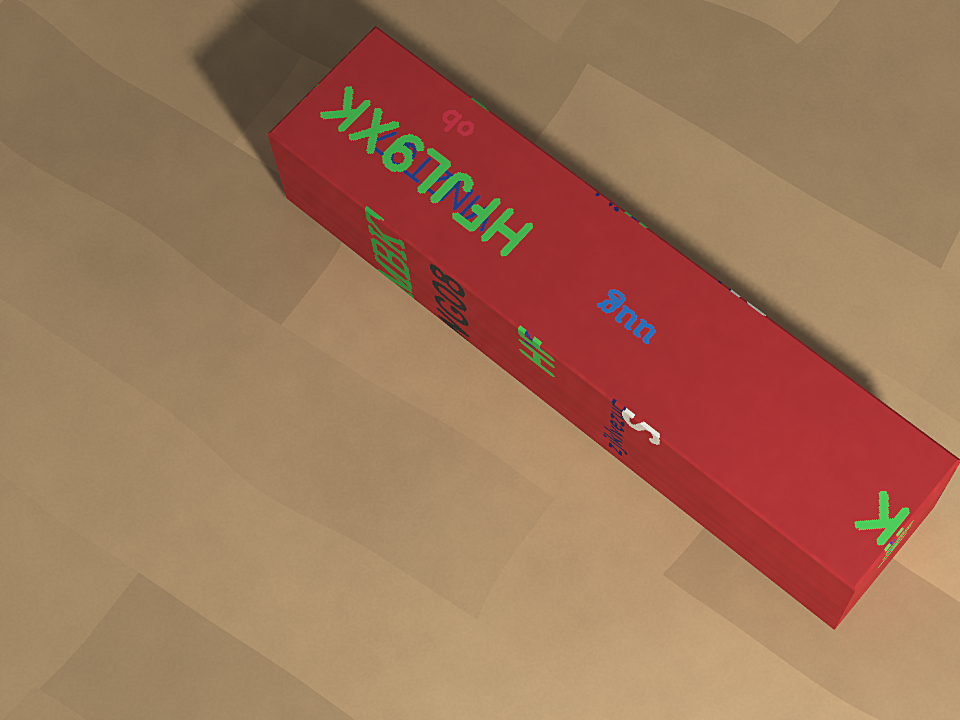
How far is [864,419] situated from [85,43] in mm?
245

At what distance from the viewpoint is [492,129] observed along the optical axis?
489 mm

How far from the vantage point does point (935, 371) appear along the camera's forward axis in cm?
50.1

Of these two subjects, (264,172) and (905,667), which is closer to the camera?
(905,667)

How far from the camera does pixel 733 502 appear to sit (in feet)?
1.491

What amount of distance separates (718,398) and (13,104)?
220 mm

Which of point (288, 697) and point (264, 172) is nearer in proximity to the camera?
point (288, 697)

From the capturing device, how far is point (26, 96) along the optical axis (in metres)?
0.542

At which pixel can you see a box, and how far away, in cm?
[611,326], 46.8 cm

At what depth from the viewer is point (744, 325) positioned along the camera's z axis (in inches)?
18.36

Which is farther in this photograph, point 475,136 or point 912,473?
point 475,136

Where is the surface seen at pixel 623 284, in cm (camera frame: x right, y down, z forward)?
(3.5, -1.8, 47.2)

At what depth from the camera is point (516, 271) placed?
0.474 metres

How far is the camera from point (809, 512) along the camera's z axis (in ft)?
1.470

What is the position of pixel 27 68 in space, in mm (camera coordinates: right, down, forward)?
(-128, -82, 546)

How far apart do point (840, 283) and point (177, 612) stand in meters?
0.192

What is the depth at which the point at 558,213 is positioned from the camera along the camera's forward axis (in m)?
0.480
